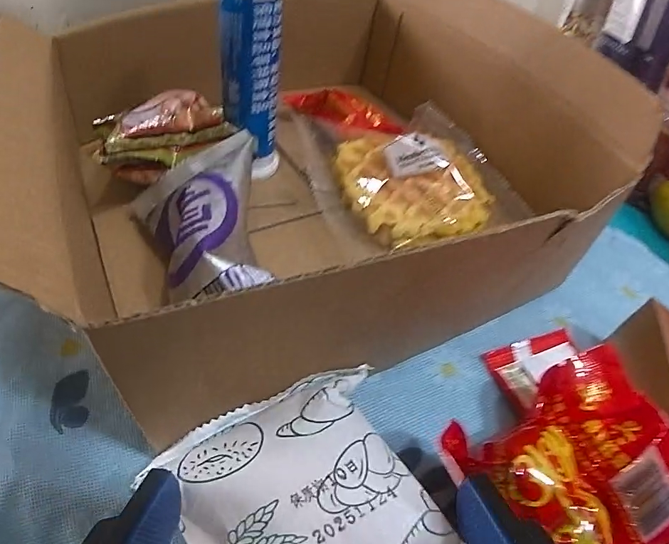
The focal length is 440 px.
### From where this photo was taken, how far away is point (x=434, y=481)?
Approximately 6 in.

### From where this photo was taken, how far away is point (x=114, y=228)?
Approximately 8 in.

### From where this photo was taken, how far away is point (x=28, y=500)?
Approximately 4 in.

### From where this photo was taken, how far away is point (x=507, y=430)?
Approximately 6 in.

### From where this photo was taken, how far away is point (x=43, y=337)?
Approximately 6 in.

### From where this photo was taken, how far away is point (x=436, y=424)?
Approximately 6 in.

